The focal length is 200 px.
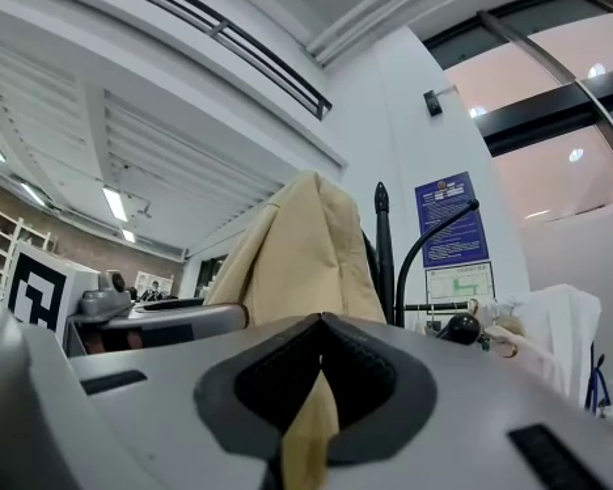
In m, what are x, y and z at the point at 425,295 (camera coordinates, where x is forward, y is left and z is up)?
(0.819, -0.537, -0.246)

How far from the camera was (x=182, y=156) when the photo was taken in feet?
5.184

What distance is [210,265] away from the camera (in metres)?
4.611

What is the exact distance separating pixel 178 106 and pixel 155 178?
1614mm

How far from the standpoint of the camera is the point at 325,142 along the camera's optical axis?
132.2 centimetres

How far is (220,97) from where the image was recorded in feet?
2.962

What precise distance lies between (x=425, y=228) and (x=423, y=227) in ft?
0.036

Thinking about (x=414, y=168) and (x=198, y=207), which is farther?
(x=198, y=207)

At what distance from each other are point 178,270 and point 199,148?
182.91 inches

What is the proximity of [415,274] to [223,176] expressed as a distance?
73.41 inches

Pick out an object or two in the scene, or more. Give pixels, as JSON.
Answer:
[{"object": "tan garment", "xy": [303, 455]}]

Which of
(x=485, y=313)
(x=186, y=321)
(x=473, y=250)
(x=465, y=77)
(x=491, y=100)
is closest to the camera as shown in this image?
(x=186, y=321)

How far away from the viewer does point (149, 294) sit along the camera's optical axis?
14.569ft

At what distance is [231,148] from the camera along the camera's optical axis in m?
1.139

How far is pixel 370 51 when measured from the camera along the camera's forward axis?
168.3 cm

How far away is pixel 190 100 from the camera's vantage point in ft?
2.576

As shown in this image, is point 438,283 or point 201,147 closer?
point 438,283

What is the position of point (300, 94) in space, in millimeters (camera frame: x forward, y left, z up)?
(1718, 91, 1558)
